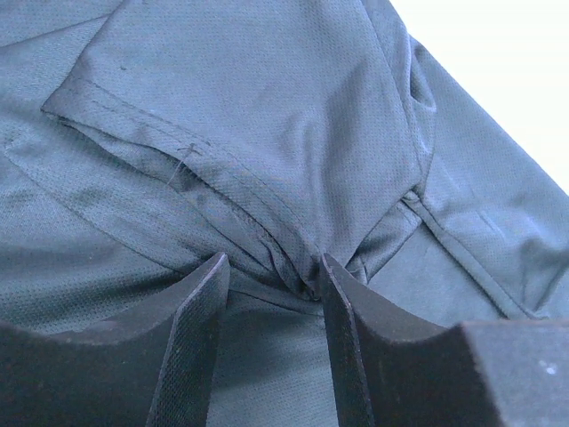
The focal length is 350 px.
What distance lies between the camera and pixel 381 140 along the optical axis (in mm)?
170

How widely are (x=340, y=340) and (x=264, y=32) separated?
13.8 cm

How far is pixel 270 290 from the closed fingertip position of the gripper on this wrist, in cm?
1.7

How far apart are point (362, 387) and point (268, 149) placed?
112mm

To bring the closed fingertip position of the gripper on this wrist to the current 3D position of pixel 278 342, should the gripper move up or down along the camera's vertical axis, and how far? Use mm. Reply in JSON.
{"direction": "down", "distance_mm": 40}

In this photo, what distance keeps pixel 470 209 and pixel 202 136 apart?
0.15 meters

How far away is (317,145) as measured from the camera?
0.17 meters

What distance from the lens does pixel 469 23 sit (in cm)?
20.9

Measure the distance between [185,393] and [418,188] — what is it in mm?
145

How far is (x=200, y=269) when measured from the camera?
0.404ft

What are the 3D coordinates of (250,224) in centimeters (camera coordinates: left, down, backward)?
(1.6, 0.3, -15.1)

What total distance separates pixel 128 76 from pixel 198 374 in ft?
0.38

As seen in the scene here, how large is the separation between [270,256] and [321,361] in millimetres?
58

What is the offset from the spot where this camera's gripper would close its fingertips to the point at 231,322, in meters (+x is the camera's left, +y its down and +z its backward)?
(0.018, 0.028, -0.005)

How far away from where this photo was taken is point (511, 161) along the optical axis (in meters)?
0.20

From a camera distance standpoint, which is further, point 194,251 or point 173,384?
point 194,251

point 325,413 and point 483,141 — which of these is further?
point 483,141

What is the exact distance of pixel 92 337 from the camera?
0.209 feet

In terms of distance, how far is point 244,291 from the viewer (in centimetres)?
15.5

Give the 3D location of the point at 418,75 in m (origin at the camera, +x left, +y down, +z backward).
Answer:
(-0.073, -0.079, -0.191)

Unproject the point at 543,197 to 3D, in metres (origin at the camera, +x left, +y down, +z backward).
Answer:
(-0.147, -0.012, -0.197)

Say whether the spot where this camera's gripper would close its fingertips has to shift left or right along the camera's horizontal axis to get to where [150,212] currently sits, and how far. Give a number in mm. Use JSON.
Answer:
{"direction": "left", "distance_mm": 48}

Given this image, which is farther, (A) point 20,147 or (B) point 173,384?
(A) point 20,147

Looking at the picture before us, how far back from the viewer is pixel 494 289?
190mm

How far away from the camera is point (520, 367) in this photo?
0.03m

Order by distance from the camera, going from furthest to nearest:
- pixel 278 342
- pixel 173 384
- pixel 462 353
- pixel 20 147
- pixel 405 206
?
pixel 405 206 → pixel 278 342 → pixel 20 147 → pixel 173 384 → pixel 462 353

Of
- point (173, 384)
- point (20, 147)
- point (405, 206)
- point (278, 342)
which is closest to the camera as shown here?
point (173, 384)
